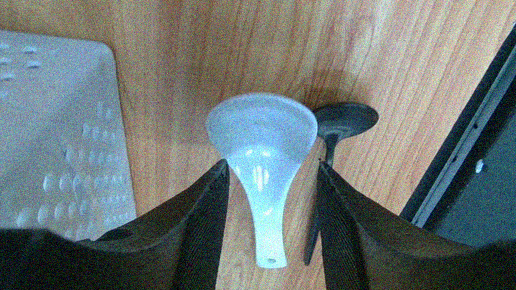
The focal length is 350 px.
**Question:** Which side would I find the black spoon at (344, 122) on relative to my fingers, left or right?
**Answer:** right

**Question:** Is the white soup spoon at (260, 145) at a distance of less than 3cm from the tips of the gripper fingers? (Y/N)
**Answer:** Y

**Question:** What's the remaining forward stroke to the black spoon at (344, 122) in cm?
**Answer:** around 1.3cm

